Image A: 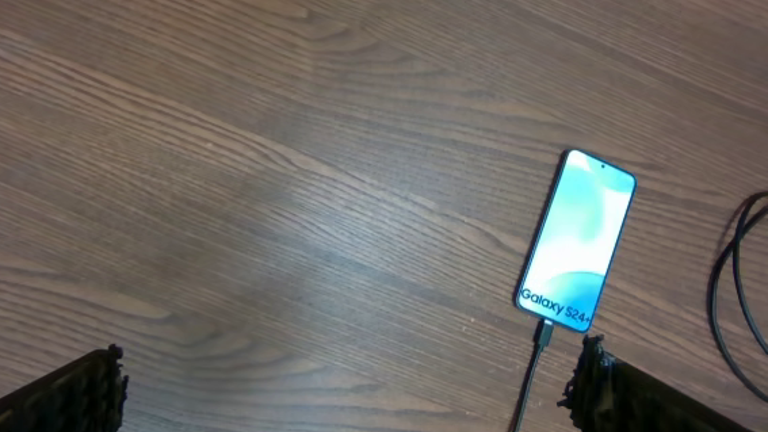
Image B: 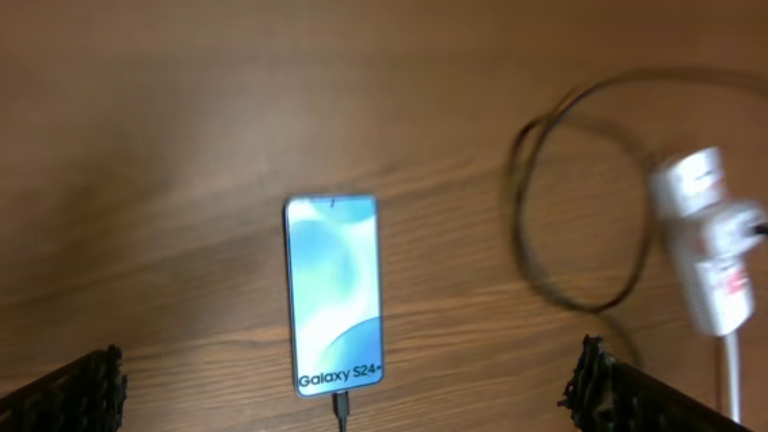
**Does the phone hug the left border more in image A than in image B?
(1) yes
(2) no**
2

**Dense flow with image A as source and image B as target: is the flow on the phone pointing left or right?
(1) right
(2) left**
2

